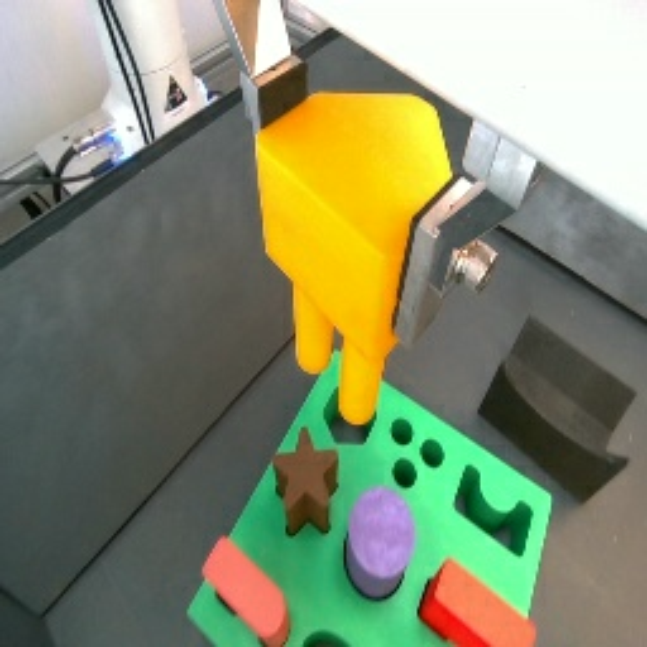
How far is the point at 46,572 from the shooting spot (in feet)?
1.16

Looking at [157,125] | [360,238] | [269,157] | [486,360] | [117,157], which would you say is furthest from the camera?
[117,157]

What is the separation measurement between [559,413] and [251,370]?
0.35 meters

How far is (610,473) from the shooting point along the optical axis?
1.160 feet

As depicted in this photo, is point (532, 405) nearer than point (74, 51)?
Yes

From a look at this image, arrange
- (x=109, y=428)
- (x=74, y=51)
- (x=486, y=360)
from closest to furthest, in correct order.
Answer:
(x=109, y=428) < (x=486, y=360) < (x=74, y=51)

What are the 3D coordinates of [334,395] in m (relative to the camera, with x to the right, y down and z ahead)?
(0.020, 0.054, 0.411)

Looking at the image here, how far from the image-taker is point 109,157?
0.61m

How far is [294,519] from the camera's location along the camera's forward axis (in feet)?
1.04

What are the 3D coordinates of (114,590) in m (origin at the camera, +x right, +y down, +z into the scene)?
(-0.188, 0.186, 0.367)

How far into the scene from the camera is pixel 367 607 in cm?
31.3

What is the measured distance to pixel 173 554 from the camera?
0.38 m

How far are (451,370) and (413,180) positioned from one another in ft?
1.22

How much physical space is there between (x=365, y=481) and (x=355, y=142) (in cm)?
27.1

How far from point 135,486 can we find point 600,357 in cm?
54.0

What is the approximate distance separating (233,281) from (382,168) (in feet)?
1.10

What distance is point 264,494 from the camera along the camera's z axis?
1.169 ft

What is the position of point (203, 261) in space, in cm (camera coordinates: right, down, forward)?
(-12.2, -5.3, 43.1)

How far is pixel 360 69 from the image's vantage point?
1.760 feet

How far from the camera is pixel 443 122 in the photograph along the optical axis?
60.8 centimetres

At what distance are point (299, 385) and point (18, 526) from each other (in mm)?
281

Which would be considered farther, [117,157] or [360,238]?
[117,157]

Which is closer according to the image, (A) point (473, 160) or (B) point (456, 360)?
(A) point (473, 160)
